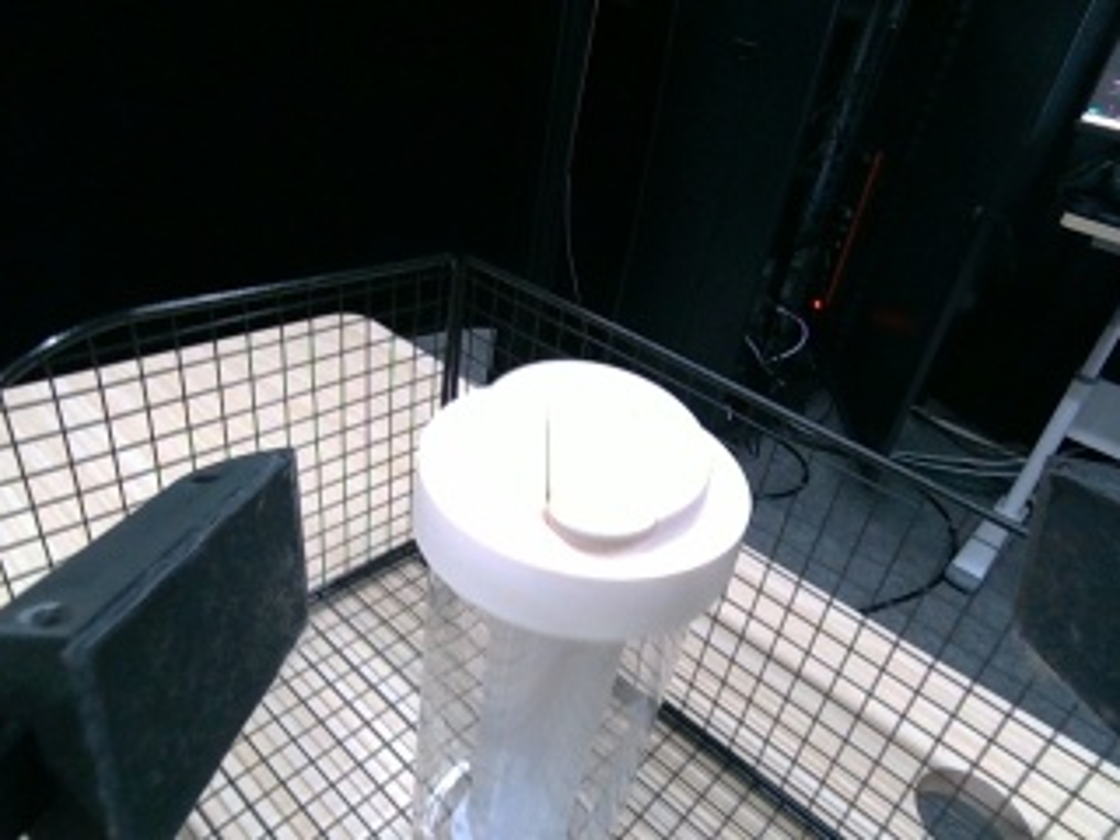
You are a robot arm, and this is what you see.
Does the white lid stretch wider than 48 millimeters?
Yep
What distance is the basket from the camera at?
363 millimeters
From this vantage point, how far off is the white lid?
164 millimeters
